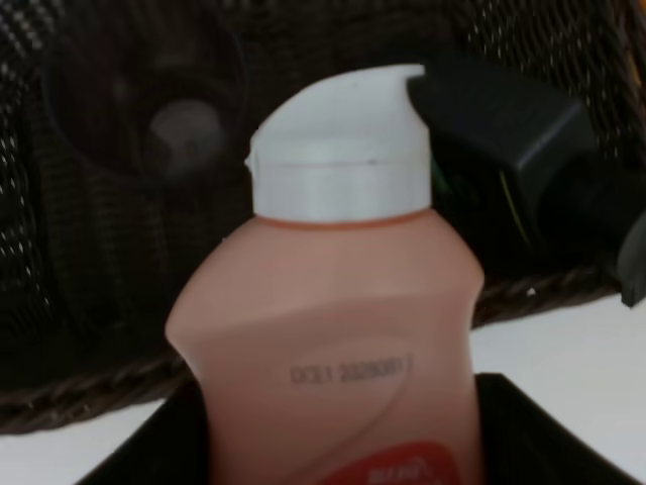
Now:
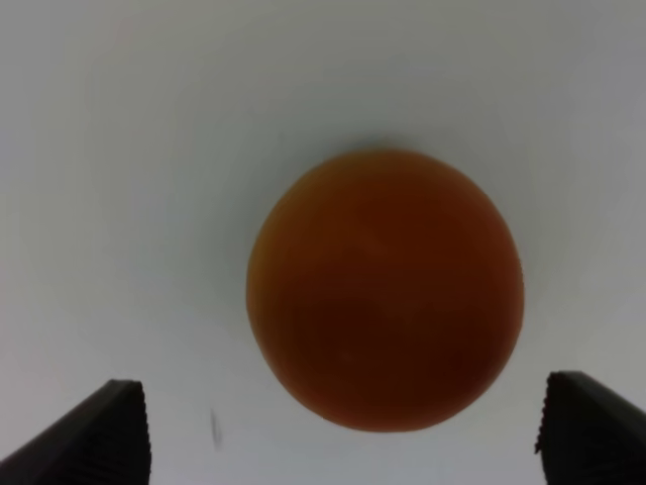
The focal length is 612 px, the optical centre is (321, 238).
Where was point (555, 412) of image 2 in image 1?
on the gripper
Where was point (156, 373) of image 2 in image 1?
out of view
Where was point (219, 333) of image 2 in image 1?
out of view
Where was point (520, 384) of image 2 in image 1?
out of view
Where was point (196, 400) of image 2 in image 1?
out of view
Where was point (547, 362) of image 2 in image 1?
out of view
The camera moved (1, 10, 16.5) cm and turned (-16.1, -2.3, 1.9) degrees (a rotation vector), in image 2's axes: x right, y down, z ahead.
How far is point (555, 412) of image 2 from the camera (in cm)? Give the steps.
Match in image 1: it moves with the camera, so can't triangulate
Estimated depth ≈ 11.0 cm
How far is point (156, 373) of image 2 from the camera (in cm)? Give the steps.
Match in image 1: out of view, so can't triangulate
Estimated depth ≈ 16.3 cm
